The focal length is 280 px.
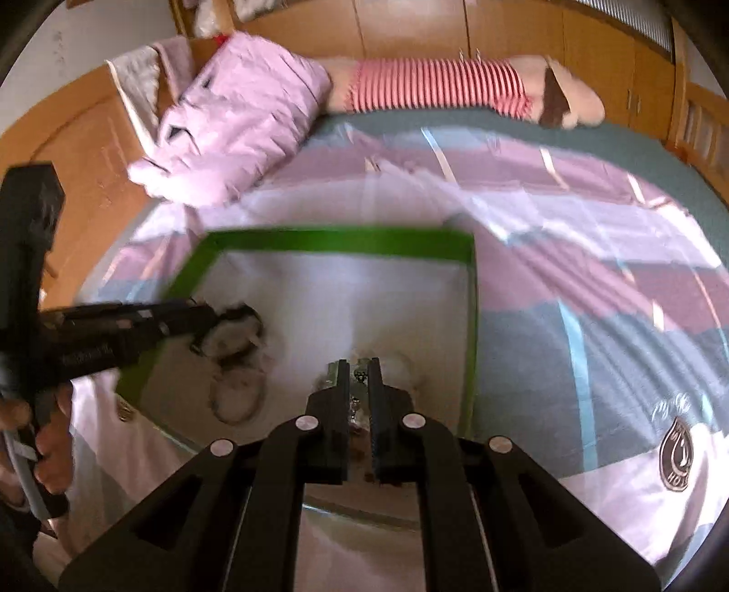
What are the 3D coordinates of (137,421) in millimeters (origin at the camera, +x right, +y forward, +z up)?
(-249, 218, -139)

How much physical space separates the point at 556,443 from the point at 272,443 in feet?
0.680

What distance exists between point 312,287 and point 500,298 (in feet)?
0.622

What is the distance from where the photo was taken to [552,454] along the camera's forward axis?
0.491ft

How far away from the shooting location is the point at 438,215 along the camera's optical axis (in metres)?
0.318

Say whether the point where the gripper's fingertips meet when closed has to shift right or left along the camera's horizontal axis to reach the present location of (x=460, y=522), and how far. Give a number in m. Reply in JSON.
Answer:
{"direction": "right", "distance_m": 0.019}

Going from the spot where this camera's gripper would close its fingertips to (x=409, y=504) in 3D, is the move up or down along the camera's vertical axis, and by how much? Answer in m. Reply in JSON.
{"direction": "down", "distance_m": 0.106}

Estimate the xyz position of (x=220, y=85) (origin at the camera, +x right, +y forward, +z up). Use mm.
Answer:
(-334, 466, 507)

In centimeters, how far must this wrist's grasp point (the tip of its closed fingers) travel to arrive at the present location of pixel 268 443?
6.8

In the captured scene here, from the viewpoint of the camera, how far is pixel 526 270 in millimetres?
230

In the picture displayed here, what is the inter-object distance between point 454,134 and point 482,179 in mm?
151

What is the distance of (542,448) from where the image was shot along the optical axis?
15.5cm

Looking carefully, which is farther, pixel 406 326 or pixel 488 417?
pixel 406 326

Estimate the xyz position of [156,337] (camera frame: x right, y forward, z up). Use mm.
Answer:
(-106, 118, -21)

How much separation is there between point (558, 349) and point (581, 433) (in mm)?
79

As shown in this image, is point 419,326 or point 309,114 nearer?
point 419,326

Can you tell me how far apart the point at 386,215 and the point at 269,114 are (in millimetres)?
374

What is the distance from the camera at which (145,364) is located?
0.207 metres

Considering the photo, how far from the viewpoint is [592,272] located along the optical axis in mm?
216

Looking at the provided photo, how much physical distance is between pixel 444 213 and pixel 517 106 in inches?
23.73

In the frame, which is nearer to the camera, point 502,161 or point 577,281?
point 577,281

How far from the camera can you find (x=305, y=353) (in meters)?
0.245

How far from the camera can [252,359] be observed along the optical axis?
0.821 ft

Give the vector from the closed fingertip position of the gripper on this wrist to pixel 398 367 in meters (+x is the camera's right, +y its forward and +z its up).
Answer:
(0.027, 0.071, -0.015)

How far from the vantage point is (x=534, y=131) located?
0.514m

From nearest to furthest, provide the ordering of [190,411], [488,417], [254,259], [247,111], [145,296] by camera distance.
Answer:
[488,417] < [190,411] < [254,259] < [145,296] < [247,111]

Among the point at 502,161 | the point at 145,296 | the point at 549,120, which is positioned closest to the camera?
the point at 145,296
